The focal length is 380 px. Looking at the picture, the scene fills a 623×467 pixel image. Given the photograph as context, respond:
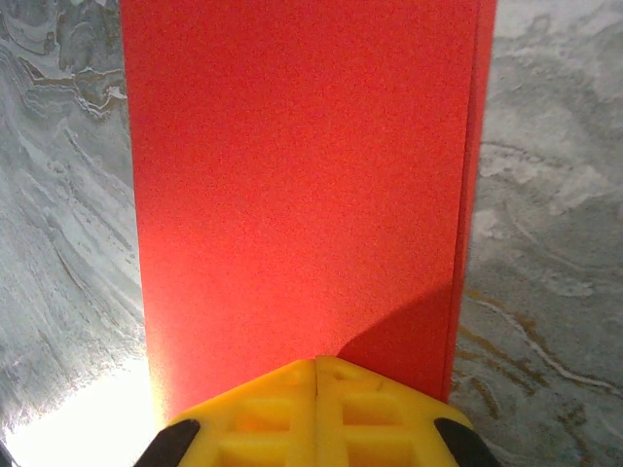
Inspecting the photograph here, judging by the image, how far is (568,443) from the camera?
0.067m

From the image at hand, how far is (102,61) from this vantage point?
124 millimetres

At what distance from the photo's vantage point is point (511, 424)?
0.071 metres

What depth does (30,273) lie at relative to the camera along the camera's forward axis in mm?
190

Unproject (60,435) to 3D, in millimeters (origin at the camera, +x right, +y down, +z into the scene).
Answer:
(-139, 111, 207)

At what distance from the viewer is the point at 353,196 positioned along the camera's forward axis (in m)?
0.080

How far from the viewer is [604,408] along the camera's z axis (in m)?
0.063

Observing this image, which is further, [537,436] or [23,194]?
[23,194]

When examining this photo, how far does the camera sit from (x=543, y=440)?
0.226 feet

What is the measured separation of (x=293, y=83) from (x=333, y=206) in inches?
1.13

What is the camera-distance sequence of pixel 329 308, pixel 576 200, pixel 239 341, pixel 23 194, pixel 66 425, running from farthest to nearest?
1. pixel 66 425
2. pixel 23 194
3. pixel 239 341
4. pixel 329 308
5. pixel 576 200

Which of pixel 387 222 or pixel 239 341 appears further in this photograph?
pixel 239 341

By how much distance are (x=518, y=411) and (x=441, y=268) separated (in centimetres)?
3.0

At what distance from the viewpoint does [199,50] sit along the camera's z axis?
3.84 inches

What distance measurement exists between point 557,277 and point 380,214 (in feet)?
0.108

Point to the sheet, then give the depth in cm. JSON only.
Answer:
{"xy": [292, 195], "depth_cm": 8.9}

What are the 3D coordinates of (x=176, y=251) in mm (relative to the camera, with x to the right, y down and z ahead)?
(-42, 5, 117)
